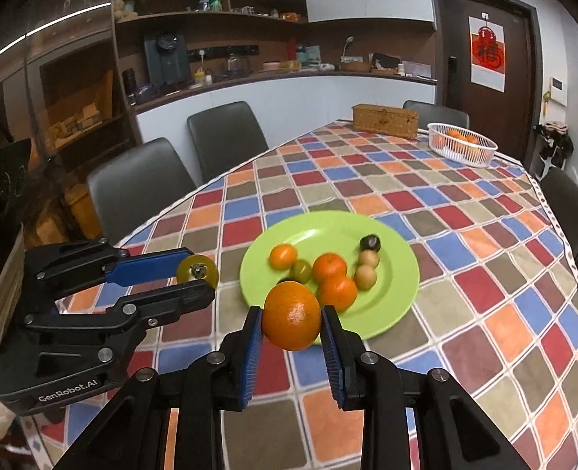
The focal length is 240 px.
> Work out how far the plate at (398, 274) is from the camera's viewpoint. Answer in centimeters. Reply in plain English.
Measured from the camera, the plate at (398, 274) is 26.6 centimeters away.
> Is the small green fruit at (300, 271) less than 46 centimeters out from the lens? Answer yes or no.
Yes
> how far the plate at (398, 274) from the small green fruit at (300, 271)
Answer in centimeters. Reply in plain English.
The 3D distance between the plate at (398, 274) and the small green fruit at (300, 271) comes to 11.8 centimeters.
